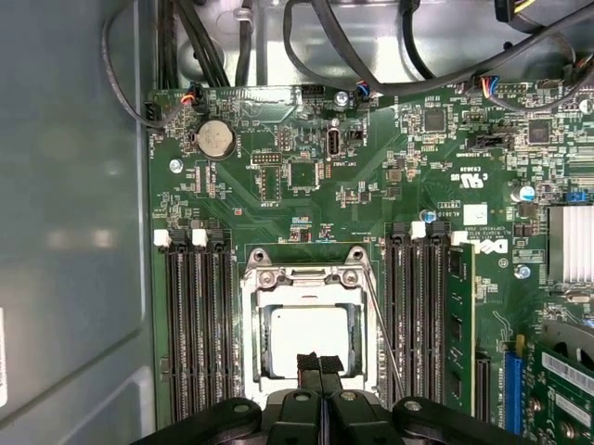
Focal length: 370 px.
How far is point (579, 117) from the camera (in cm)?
20.1
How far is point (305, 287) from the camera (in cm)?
20.2
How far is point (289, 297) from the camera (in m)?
0.20
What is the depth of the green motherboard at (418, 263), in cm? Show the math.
Real size: about 22.6 cm
Edge pixels: (152, 262), (566, 265)
Apparent size = sqrt((566 - 152)^2 + (265 - 262)^2) = 414 px
Depth = focal length * real size / apparent size = 370 * 22.6 / 414 = 20.2 cm
